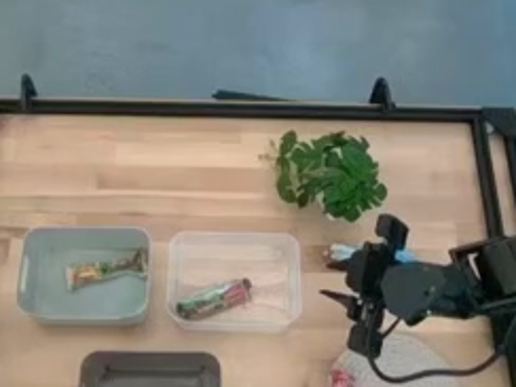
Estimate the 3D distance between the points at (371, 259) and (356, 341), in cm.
10.7
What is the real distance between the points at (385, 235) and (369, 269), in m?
0.081
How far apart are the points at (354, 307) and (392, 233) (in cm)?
10.6
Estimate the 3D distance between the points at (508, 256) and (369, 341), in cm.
19.4
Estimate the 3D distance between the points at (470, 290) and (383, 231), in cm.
14.9
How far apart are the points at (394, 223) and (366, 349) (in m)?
0.165
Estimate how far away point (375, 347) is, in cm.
84.0
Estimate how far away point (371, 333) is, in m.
0.831
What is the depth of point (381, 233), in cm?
86.1
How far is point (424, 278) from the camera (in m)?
0.722
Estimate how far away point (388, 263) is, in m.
0.811
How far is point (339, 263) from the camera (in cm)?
91.3
